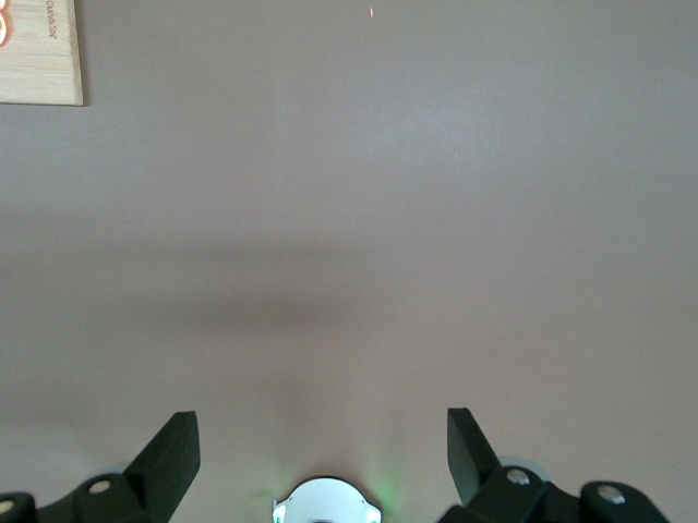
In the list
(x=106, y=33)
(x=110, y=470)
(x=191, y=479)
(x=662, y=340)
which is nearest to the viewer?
(x=191, y=479)

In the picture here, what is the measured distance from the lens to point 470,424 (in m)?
0.134

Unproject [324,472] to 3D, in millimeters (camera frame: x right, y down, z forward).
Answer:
(-47, 362, 727)

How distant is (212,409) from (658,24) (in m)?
0.877

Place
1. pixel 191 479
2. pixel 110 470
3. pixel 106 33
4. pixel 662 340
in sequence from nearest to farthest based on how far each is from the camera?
1. pixel 191 479
2. pixel 106 33
3. pixel 662 340
4. pixel 110 470

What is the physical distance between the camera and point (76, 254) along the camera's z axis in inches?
26.07

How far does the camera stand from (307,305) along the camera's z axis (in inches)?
26.24

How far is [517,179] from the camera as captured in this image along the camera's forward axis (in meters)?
0.616

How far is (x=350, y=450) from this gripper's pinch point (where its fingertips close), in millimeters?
610

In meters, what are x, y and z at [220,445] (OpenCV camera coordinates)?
(-0.225, 0.314, 0.722)

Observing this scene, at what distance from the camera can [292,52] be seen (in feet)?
1.942

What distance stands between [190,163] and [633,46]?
648 millimetres

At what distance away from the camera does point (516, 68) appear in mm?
586

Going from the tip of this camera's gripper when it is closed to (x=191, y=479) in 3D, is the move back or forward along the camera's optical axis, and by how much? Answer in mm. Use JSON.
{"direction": "back", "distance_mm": 23}

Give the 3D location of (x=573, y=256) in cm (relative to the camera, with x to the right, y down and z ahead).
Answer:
(33.5, -1.0, 63.6)

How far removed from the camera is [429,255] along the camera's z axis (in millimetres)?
644

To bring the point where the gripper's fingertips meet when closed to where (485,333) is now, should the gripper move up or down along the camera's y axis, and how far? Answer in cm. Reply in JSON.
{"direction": "down", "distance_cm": 5.2}

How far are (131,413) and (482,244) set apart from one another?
0.647 m

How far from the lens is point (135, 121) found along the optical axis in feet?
2.030

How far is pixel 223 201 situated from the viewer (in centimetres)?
63.8

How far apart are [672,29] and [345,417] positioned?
2.429 ft

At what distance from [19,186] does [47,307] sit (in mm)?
195

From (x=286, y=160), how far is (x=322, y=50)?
0.161 metres

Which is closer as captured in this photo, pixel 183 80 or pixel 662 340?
pixel 183 80

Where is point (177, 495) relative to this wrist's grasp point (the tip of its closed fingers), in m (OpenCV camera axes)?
(-0.044, 0.013, -0.033)

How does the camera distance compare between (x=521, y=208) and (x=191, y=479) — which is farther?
(x=521, y=208)

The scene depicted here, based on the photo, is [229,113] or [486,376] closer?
[229,113]
